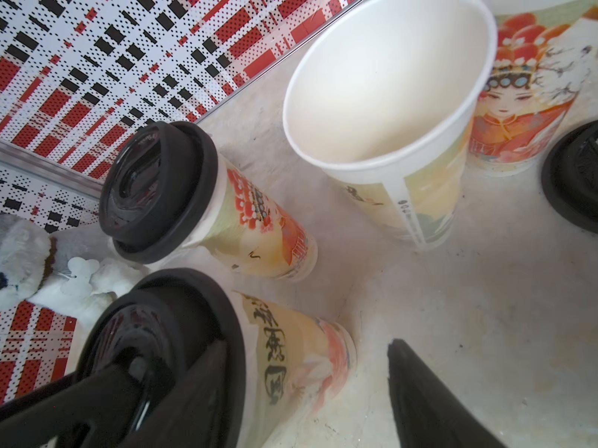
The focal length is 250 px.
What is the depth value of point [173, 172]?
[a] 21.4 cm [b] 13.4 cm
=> [b]
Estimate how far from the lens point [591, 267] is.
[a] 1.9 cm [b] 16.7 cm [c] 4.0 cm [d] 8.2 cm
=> [b]
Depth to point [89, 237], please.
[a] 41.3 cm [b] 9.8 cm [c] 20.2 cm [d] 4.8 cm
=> [a]
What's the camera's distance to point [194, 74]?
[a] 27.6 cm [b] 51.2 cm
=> [b]
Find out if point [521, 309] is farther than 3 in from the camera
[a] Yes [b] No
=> [a]
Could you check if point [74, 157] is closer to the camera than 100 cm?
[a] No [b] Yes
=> [b]
